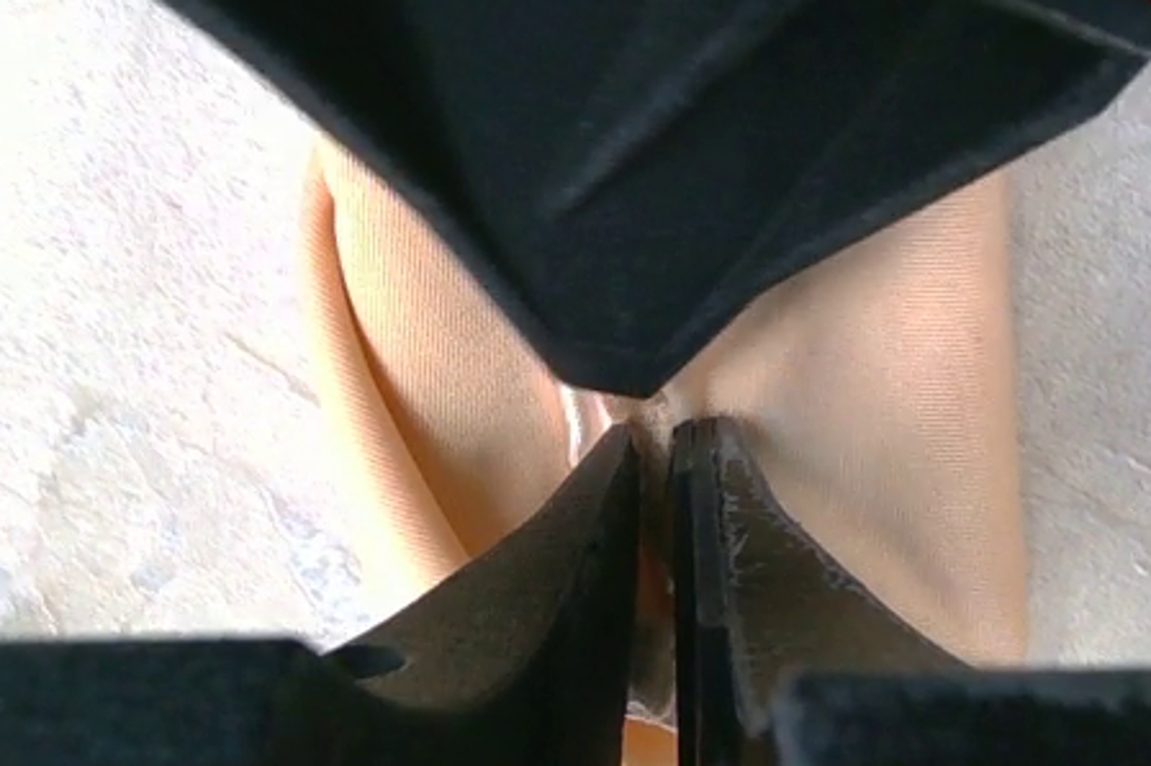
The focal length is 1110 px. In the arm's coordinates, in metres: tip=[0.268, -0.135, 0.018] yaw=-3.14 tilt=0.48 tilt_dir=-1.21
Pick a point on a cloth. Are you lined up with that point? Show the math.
Cloth: at (856, 366)
Spot straight below the gripper: (688, 411)
Gap right in the image ≈ 0.023 m
Gap up in the image ≈ 0.012 m
Image right, in the arm's axes = (cos(yaw), sin(yaw)) = (cos(-3.14), sin(-3.14)) = (-1.000, -0.002)
Image up, in the arm's axes = (-sin(yaw), cos(yaw)) = (0.002, -1.000)
Move = gap right × image right + gap up × image up = 0.023 × (-1.000, -0.002) + 0.012 × (0.002, -1.000) = (-0.023, -0.012) m
Goal = tip + move = (0.268, -0.135) + (-0.023, -0.012) = (0.245, -0.147) m
Length of the move = √((-0.023)² + (-0.012)²) = 0.026 m
Lined up (within 0.02 m)? 0.026 ≥ 0.02, so no
